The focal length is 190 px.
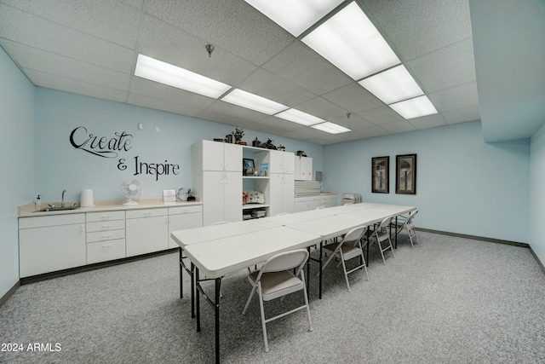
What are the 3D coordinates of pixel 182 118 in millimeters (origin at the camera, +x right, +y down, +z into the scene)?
(-1923, -1349, 4098)

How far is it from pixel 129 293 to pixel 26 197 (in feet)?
6.47

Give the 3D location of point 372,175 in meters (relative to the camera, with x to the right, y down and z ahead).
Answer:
(3.11, -0.21, 5.95)

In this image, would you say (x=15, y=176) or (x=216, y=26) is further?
(x=15, y=176)

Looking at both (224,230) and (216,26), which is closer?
(216,26)

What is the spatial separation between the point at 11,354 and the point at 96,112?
10.4 feet

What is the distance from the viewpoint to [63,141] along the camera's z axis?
9.78 feet

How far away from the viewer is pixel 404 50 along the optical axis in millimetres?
2025

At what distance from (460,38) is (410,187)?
166 inches

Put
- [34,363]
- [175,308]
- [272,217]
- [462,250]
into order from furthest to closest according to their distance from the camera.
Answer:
[462,250], [272,217], [175,308], [34,363]

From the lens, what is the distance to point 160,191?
3832 mm

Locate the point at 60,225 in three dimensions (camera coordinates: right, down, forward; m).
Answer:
(-2.86, 0.58, 2.58)

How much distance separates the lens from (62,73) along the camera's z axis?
8.13 ft

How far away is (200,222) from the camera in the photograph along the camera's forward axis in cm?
381

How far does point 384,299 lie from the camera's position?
2166 millimetres

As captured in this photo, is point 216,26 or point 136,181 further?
point 136,181

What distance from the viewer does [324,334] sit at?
65.3 inches

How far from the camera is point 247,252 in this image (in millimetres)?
1541

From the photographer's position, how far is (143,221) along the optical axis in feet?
10.4

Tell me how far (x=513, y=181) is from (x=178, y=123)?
7064 millimetres

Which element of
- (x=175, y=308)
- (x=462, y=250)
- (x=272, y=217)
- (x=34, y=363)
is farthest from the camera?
(x=462, y=250)

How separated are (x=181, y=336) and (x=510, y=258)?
16.8 ft

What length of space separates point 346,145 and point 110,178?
641cm
